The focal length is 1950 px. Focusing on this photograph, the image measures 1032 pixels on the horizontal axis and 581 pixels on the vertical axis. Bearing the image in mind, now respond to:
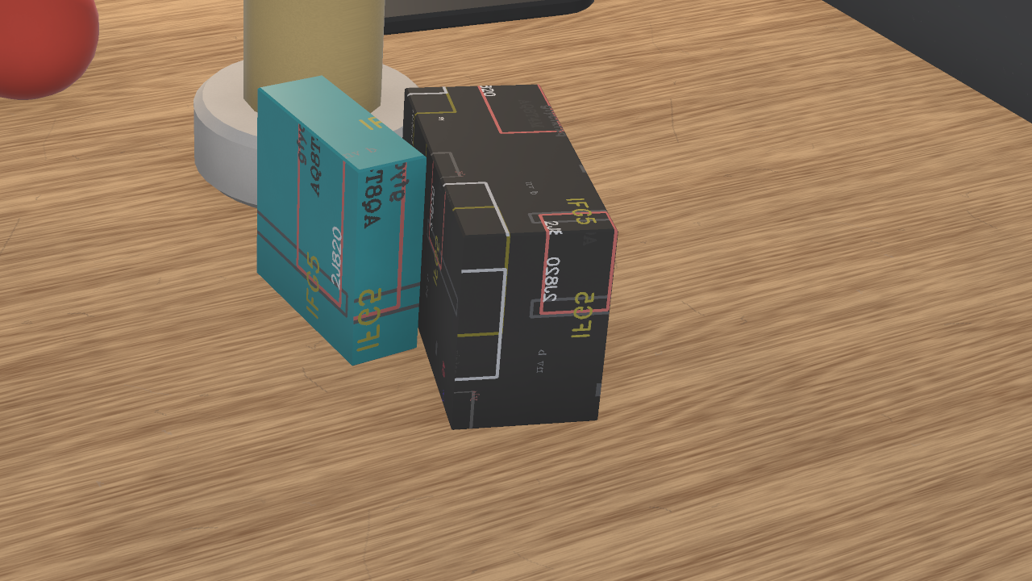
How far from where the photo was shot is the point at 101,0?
3.426ft

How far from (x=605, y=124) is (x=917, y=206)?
0.157m

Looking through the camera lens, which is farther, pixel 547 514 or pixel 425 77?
pixel 425 77

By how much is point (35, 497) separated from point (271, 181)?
0.558 ft

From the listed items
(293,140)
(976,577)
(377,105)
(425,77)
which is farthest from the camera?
(425,77)

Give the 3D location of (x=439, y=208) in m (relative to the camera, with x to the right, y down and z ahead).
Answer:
(-0.028, -0.030, 0.719)

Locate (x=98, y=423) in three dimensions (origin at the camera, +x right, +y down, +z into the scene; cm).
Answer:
(-15.1, 4.8, 70.6)

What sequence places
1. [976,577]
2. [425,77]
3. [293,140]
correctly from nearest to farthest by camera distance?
[976,577] → [293,140] → [425,77]

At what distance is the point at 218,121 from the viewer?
2.783ft

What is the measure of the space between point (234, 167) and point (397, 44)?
199mm

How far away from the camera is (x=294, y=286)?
77.7 centimetres

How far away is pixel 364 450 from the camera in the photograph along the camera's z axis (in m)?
0.703

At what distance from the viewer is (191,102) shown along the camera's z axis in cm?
94.3

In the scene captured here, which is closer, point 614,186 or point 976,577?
point 976,577

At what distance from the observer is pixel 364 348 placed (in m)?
0.749

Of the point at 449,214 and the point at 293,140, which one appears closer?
the point at 449,214

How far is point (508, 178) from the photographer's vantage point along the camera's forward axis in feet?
2.349

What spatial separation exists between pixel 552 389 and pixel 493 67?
325 mm

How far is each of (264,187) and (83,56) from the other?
18.4 centimetres

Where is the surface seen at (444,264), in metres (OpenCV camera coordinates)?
(-0.026, -0.010, 0.714)

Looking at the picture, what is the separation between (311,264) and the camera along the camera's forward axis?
2.489ft

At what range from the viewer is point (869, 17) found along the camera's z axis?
3.558ft

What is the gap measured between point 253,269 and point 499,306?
155 mm
